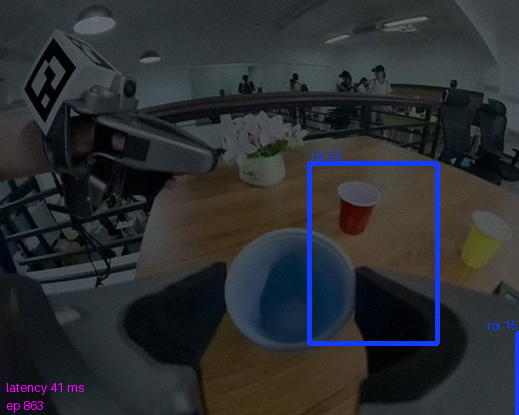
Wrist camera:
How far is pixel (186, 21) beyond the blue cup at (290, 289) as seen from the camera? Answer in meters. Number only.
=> 3.09
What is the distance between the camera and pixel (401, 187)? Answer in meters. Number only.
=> 0.41
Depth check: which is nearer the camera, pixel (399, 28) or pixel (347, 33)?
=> pixel (399, 28)
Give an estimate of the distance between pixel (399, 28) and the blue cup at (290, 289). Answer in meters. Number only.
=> 5.87
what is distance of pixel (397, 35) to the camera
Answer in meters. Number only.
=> 2.96
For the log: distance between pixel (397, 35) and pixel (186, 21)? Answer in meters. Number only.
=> 6.02
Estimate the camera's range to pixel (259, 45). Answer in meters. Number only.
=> 4.25
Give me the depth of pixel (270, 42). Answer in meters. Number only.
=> 4.25
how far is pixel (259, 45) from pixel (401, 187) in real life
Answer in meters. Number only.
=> 6.15
